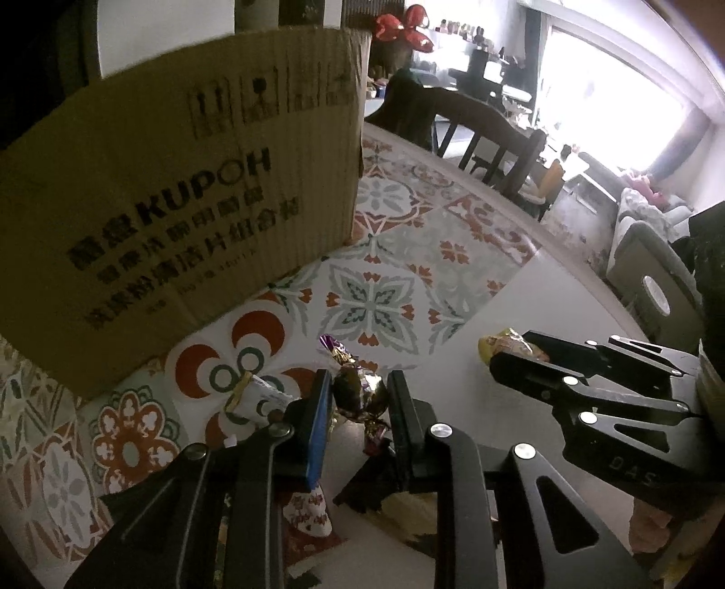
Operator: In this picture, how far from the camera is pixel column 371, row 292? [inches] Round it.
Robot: 7
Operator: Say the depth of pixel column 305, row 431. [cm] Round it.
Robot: 8
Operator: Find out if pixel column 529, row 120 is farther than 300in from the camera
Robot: No
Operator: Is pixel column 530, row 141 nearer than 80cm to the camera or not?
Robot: Yes
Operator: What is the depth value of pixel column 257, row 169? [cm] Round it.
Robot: 11
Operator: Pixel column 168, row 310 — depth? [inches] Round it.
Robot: 5
